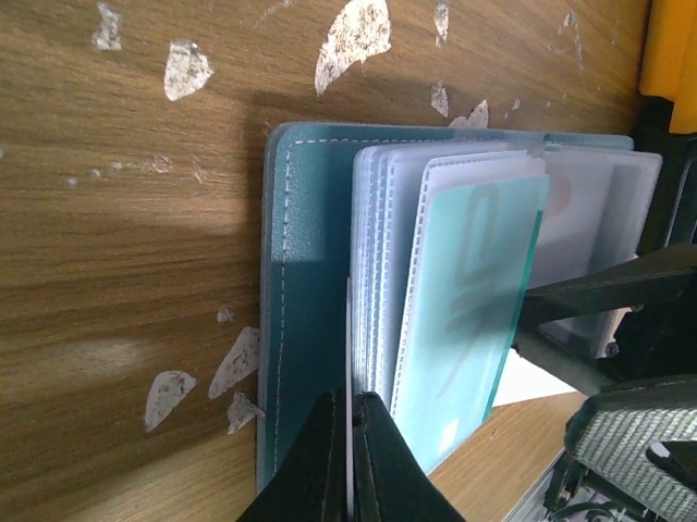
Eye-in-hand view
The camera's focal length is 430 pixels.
Report the depth value at the spot at (380, 153). A rough figure will do. Say it as you would aloud.
Answer: Eight centimetres.
Judging from the image, how far is the spot at (263, 302) from the spot at (380, 153)? A rough figure will do. Say it as you would aloud.
Answer: Four centimetres.
Depth-wise, which is further back, the spot at (150, 114) or the spot at (263, 302)?
Answer: The spot at (263, 302).
